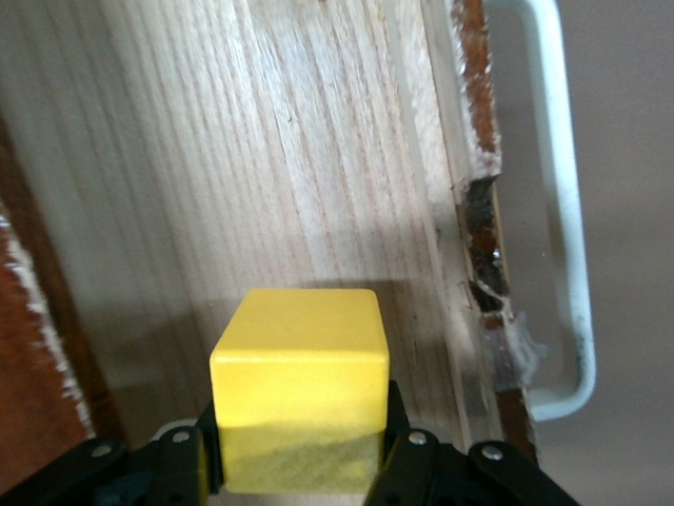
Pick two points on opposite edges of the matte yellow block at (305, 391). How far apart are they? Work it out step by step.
Physical span: about 4.7 cm
Edge pixels: (213, 391), (387, 391)
Span in the image = 387 - 213 = 174 px
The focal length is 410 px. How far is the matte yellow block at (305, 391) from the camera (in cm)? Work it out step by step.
Distance = focal length * physical span / span in the image = 410 * 4.7 / 174 = 11.1 cm
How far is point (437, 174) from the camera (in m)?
0.134
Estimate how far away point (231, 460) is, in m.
0.116
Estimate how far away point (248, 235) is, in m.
0.201
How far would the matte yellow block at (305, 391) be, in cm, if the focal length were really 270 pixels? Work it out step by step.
Distance = focal length * physical span / span in the image = 270 * 4.7 / 174 = 7.3 cm
